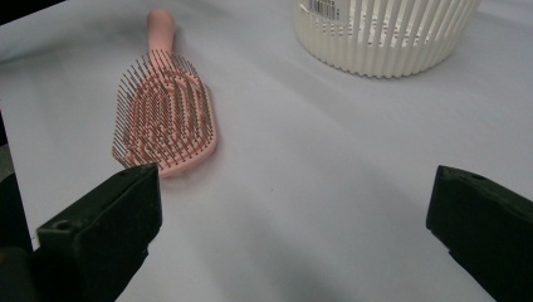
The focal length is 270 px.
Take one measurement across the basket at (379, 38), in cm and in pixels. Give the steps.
True size ≈ 12.8 cm
Edges: (298, 39), (459, 39)
Size in pixels = 459 − 298 = 161 px
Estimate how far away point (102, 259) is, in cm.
6.1
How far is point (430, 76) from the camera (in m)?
0.22
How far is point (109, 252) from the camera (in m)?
0.06
